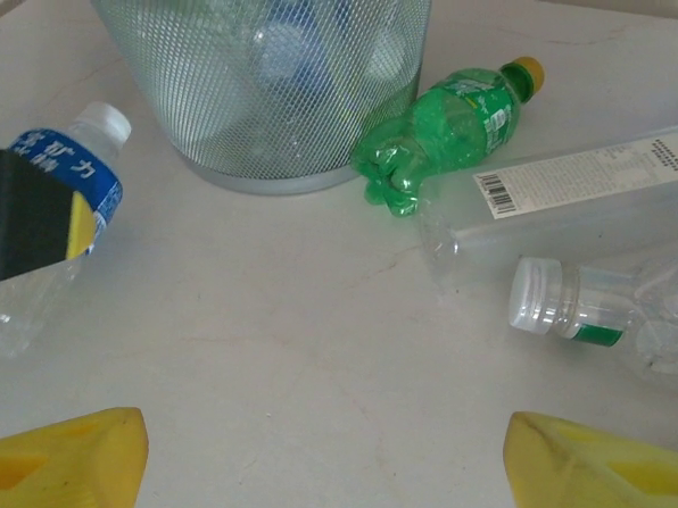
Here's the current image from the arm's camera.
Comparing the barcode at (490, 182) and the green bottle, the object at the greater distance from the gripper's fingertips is the green bottle.
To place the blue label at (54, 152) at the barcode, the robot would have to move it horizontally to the right in the image.
